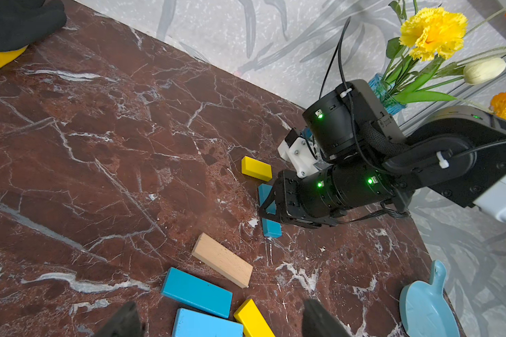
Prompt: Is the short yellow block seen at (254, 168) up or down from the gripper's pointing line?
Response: down

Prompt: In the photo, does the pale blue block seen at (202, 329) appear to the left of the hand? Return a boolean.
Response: true

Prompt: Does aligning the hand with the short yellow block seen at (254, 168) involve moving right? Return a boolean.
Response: true

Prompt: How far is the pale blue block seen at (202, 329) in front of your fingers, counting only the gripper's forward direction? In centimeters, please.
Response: 10.7

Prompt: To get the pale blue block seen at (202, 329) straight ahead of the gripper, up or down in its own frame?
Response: down

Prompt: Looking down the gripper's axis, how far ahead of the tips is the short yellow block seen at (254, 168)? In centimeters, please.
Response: 33.9

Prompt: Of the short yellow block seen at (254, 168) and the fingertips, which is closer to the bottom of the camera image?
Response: the fingertips

